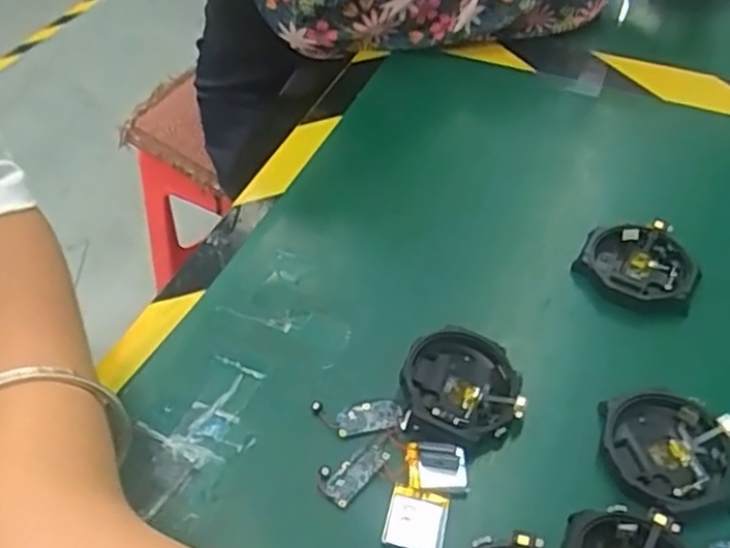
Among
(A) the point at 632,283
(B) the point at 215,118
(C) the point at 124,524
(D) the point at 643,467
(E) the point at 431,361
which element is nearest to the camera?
(C) the point at 124,524

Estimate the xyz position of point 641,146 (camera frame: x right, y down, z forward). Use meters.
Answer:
(0.168, -0.078, 0.437)

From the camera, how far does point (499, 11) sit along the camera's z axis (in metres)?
0.470

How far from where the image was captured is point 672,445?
0.941 ft

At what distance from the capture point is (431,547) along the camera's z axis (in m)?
0.259

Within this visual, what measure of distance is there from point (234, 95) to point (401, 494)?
52.9cm

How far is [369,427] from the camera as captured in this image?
0.294 metres

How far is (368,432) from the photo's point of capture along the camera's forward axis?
0.960 ft

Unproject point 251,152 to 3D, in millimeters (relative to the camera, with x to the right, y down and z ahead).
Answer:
(-113, -121, 709)

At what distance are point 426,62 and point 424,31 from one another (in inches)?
0.85

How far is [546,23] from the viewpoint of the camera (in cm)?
49.2

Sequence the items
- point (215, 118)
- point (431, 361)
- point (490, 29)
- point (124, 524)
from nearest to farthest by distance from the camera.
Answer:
point (124, 524) → point (431, 361) → point (490, 29) → point (215, 118)

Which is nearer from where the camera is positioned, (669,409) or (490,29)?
(669,409)

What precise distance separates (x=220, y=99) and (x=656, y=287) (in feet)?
1.680

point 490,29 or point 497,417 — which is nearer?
point 497,417

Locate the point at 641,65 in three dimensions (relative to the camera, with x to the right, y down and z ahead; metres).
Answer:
(0.181, -0.136, 0.469)

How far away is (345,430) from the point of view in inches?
11.50

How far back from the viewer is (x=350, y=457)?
0.285 meters

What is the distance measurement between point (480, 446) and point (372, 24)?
11.76 inches

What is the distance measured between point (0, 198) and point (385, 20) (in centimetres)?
27.7

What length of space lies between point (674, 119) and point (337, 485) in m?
0.312

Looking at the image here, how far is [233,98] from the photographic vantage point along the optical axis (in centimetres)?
71.0
